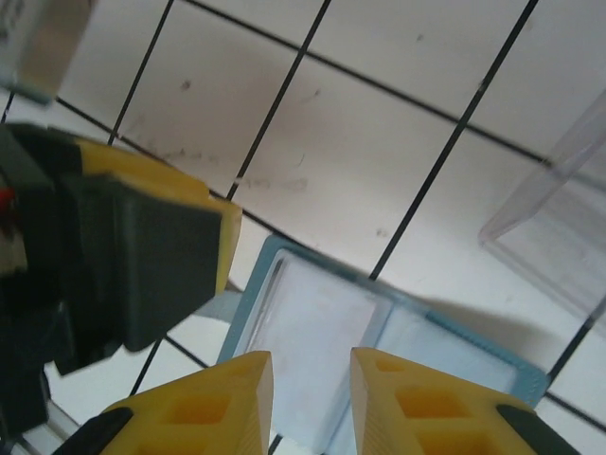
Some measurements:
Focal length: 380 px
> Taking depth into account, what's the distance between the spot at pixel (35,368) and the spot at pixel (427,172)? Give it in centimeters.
I get 18 centimeters.
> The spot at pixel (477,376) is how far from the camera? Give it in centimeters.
Its depth is about 19 centimeters.
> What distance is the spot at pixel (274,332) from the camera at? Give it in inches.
9 inches, roughly.
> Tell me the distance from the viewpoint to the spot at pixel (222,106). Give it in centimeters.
About 23 centimeters from the camera.
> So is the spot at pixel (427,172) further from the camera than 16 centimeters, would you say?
yes
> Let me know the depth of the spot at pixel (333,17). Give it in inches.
Somewhere near 8 inches.
